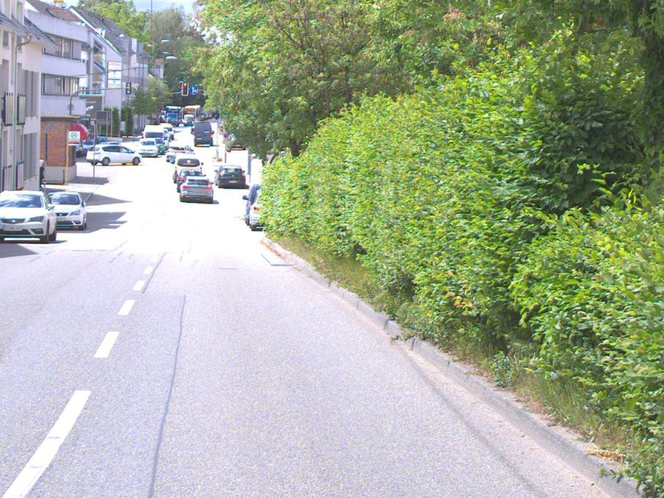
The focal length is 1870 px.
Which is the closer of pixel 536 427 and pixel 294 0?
pixel 536 427

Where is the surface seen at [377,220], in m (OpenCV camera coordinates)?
(0.60, -0.37, 24.35)

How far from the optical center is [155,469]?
395 inches

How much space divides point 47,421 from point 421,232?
7585 millimetres

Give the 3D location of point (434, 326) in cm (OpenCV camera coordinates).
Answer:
(100, 74, 1827)

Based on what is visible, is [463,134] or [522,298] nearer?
[522,298]

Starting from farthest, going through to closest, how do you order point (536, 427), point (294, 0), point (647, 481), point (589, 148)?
point (294, 0) → point (589, 148) → point (536, 427) → point (647, 481)

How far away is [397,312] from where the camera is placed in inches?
852

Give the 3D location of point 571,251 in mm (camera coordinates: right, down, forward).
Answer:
(1504, 12, 11785)

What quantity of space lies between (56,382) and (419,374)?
3.38 m

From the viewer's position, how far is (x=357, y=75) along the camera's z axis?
4205 centimetres

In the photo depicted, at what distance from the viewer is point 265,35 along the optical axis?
48973mm

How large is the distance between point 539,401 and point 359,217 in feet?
52.5

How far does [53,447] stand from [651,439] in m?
3.36

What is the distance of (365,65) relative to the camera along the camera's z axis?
43.6m

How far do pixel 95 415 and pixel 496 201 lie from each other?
11.8 ft

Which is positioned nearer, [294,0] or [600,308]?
[600,308]

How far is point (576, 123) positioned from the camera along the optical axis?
13479 millimetres

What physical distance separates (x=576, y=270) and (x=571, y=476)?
181cm

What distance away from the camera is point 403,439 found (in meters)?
11.6

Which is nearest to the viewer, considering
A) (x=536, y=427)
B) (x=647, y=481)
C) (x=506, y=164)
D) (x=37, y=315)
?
(x=647, y=481)

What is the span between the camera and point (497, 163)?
14.5 metres

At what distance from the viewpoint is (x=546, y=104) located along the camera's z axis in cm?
1385
